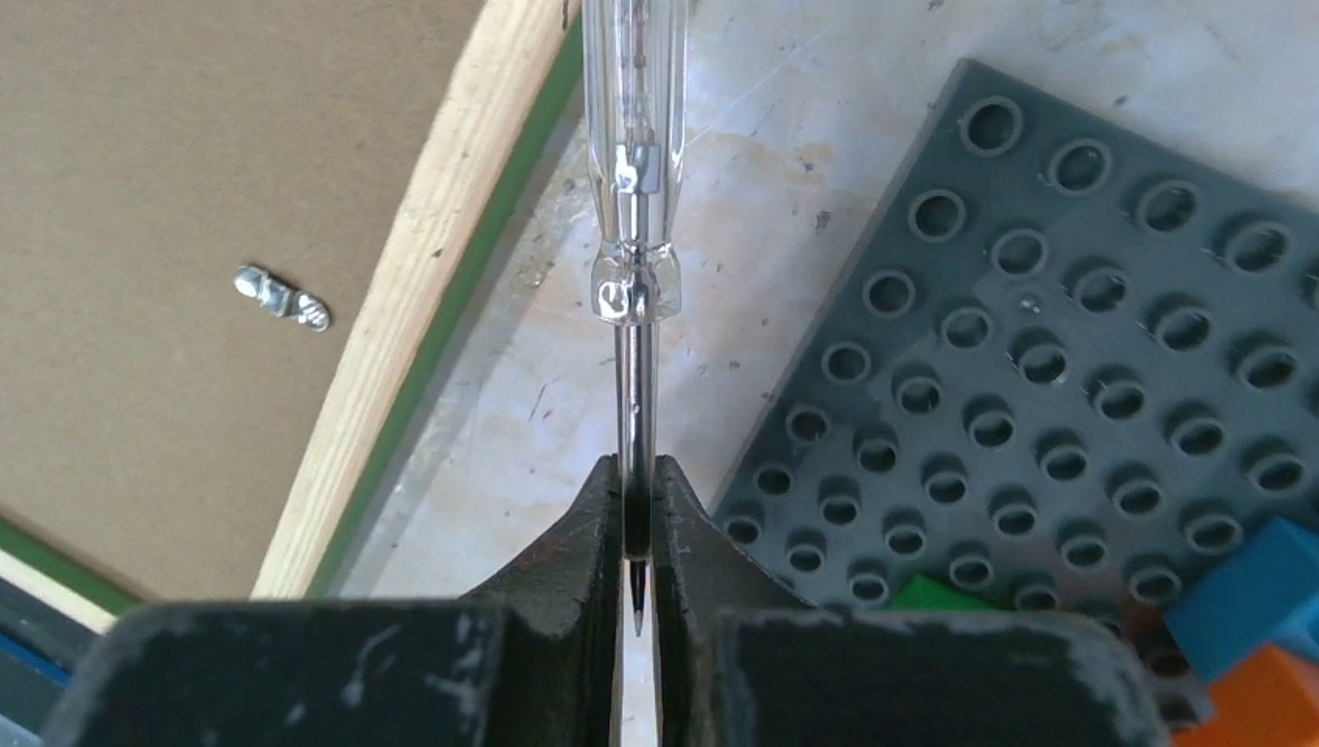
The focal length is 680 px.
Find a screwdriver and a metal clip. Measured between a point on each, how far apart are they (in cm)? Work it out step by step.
Screwdriver: pixel (633, 38), depth ≈ 9.5 cm
Metal clip: pixel (282, 299), depth ≈ 15.6 cm
Gap in the image plane ≈ 9.0 cm
Depth gap = 15.6 - 9.5 = 6.1 cm
Distance = √(gap in the image plane² + depth gap²) = √(9.0² + 6.1²) = 10.9 cm
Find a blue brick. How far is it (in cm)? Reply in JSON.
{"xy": [1248, 607], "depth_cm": 13.0}
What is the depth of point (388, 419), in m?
0.161
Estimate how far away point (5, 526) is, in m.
0.221
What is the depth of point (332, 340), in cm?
15.9
